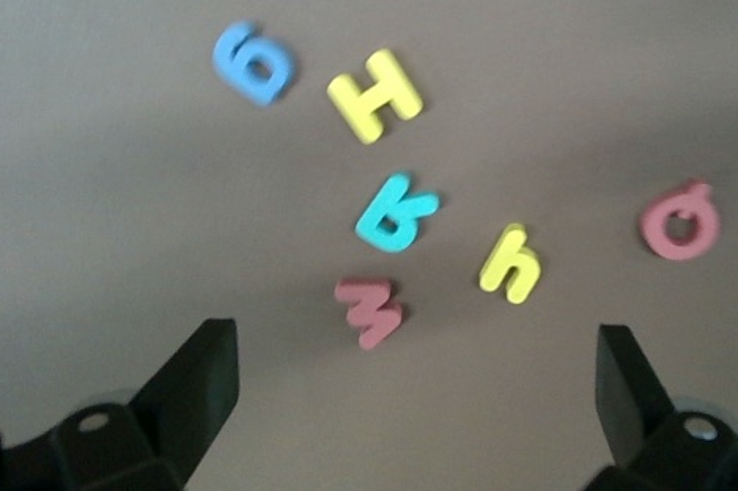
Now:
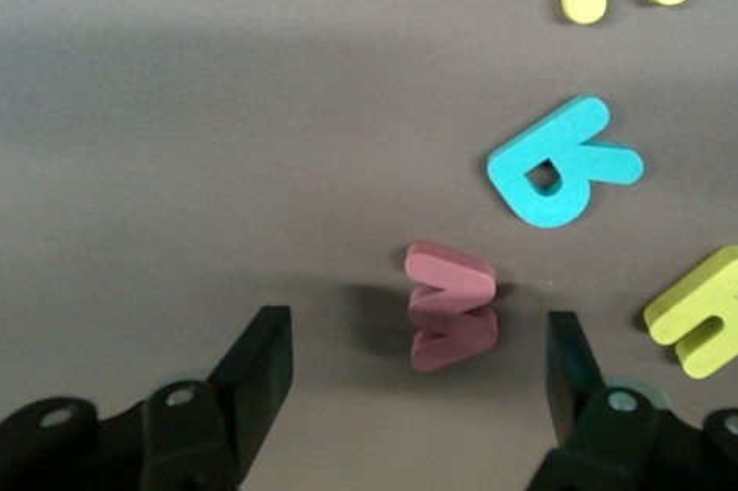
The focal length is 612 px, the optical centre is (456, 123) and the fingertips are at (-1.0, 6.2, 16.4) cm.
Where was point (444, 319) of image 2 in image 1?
[369, 317]
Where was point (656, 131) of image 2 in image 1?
[439, 178]
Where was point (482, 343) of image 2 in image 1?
[394, 323]
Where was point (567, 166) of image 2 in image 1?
[397, 215]
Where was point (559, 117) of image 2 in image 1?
[381, 191]
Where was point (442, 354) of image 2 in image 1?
[375, 337]
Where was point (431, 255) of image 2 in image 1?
[347, 285]
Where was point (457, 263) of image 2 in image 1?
[362, 284]
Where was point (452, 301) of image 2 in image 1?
[369, 305]
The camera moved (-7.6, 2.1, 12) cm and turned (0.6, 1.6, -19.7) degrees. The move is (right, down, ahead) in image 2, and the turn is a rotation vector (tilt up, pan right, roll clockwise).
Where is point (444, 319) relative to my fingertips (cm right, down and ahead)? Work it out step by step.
Match in image 1: (369, 317)
Lens distortion: small
With the camera's turn undone = (369, 317) rotated by (-0.6, -1.6, 19.7) degrees = (289, 281)
Parallax in x = 289 - 444 = -155 px
Pixels from centre = 289 - 456 = -167 px
Depth = (focal length × move right - pixels from centre × move ahead) / parallax = (612 × (-7.6) - (-167) × 12) / (-155) = (-4651.2 - (-2004)) / (-155) = -2647.2 / (-155) = 17.1 cm
Right of the camera = (x - centre x) × depth / focal length = (444 - 456) × 17.1 / 612 = -0.3 cm
Down from the camera = (y - centre y) × depth / focal length = (319 - 123) × 17.1 / 612 = 5.5 cm
From the fingertips = (right, down, depth) - fingertips = (-0.3, 5.5, 17.1) - (-1.0, 6.2, 16.4) = (0.7, -0.7, 0.7) cm
Between the fingers? maybe
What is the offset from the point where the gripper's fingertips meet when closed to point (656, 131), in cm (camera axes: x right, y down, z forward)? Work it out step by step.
Match in image 1: (439, 178)
Lens distortion: small
With the camera's turn undone = (439, 178) rotated by (-0.6, -1.6, 19.7) degrees = (403, 173)
Parallax in x = 403 - 656 = -253 px
Pixels from centre = 403 - 456 = -53 px
Depth = (focal length × move right - pixels from centre × move ahead) / parallax = (612 × (-7.6) - (-53) × 12) / (-253) = (-4651.2 - (-636)) / (-253) = -4015.2 / (-253) = 15.9 cm
Right of the camera = (x - centre x) × depth / focal length = (656 - 456) × 15.9 / 612 = 5.2 cm
Down from the camera = (y - centre y) × depth / focal length = (131 - 123) × 15.9 / 612 = 0.2 cm
From the fingertips = (right, down, depth) - fingertips = (5.2, 0.2, 15.9) - (-1.0, 6.2, 16.4) = (6.2, -6.0, -0.5) cm
Between the fingers? no
